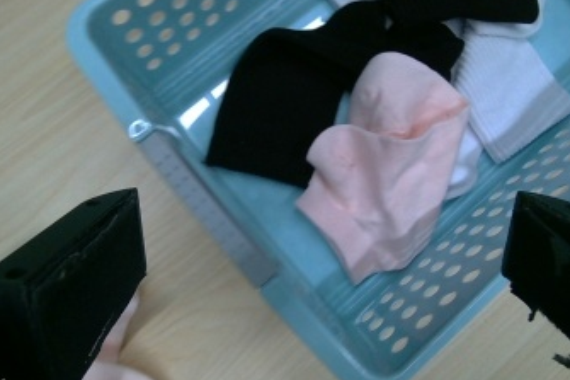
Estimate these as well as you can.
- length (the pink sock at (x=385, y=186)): 11.6 cm.
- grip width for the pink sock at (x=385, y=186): 8.1 cm.
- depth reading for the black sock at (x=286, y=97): 23.8 cm.
